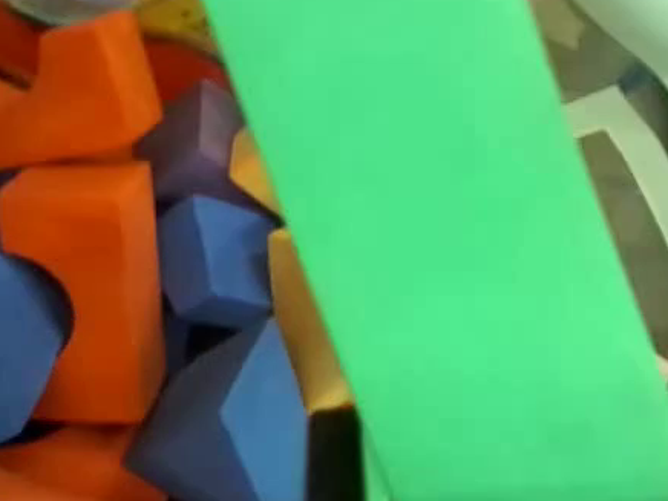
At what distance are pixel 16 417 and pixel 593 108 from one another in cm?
20.1

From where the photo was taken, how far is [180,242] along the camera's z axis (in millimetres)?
364

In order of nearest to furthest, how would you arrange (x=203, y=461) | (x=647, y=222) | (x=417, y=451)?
(x=417, y=451)
(x=203, y=461)
(x=647, y=222)

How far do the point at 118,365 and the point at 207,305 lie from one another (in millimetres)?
35

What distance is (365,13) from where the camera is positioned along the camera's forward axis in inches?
6.17

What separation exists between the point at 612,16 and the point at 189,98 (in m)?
0.141

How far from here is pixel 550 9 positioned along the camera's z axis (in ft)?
1.102

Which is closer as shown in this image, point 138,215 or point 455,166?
point 455,166

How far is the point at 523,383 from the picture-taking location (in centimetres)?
15.3

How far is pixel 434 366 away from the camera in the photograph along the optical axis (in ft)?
0.500

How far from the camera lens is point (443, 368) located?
0.152m

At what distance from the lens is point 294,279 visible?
360 millimetres

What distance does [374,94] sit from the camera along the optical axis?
156mm

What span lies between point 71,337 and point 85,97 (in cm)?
7.2

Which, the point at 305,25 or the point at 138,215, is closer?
the point at 305,25

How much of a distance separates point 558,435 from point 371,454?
0.026 metres

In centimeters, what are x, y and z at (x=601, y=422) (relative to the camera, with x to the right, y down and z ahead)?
(3.7, 2.4, 15.2)

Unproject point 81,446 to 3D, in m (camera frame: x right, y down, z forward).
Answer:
(-0.077, 0.060, 0.339)

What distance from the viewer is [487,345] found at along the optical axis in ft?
0.502

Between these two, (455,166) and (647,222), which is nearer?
(455,166)

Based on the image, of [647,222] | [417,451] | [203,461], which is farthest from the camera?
[647,222]

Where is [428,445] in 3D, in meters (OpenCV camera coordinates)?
(0.013, 0.027, 0.151)
